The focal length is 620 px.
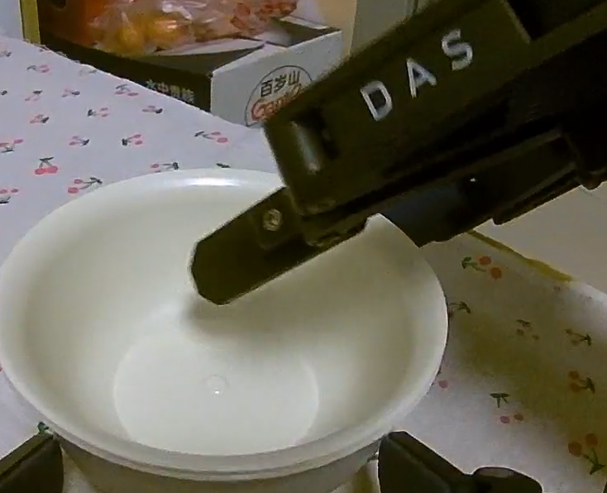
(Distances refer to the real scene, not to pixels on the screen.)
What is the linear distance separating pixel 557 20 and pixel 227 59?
579 mm

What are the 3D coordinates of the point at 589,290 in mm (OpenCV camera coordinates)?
(130, 18, 257)

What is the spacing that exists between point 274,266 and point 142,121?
0.689 ft

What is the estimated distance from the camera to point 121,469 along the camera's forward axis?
0.114 m

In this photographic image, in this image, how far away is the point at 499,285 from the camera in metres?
0.253

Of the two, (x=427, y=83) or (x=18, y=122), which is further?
(x=18, y=122)

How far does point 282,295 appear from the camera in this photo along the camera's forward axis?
192mm

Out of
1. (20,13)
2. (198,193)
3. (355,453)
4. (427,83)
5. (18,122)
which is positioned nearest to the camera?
(427,83)

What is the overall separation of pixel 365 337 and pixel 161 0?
55.2 cm

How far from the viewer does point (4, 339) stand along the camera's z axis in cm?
12.8

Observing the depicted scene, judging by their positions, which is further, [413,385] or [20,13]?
[20,13]

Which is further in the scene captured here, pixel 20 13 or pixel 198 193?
pixel 20 13

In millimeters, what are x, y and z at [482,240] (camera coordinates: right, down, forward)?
(84, -4, 279)

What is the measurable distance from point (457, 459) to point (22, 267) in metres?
0.140

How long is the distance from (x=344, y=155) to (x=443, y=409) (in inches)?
4.68

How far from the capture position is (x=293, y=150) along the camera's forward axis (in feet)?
0.375

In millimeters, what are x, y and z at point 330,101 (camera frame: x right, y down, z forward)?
(5, -26, 108)

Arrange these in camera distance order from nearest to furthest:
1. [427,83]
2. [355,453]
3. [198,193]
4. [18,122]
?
[427,83] < [355,453] < [198,193] < [18,122]

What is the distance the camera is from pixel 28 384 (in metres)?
0.119

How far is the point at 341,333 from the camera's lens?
0.590ft

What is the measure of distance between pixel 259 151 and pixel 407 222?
141mm

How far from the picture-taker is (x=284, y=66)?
690 millimetres

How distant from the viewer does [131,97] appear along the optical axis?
35.0cm
